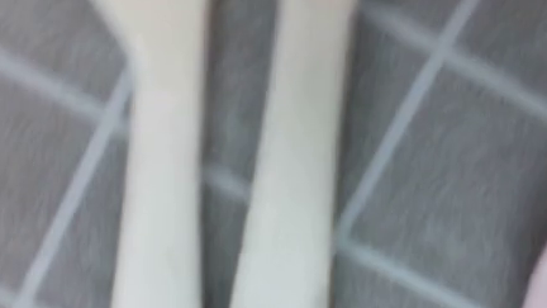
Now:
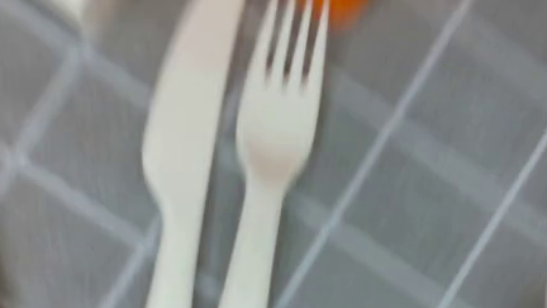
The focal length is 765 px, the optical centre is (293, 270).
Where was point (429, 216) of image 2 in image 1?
out of view
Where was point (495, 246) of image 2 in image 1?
out of view
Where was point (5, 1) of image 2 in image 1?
out of view
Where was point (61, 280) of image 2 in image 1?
out of view
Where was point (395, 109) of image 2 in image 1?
out of view
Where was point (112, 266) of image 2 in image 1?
[56, 161]
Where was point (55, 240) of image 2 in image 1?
out of view
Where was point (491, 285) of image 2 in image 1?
out of view
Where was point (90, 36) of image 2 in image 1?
out of view
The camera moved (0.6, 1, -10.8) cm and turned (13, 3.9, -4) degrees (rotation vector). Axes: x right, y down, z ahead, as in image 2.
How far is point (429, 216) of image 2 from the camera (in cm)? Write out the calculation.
Match in image 1: out of view, so can't triangulate
Depth ≈ 25.9 cm
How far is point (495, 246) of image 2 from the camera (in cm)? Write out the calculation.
Match in image 1: out of view, so can't triangulate
Depth ≈ 26.2 cm
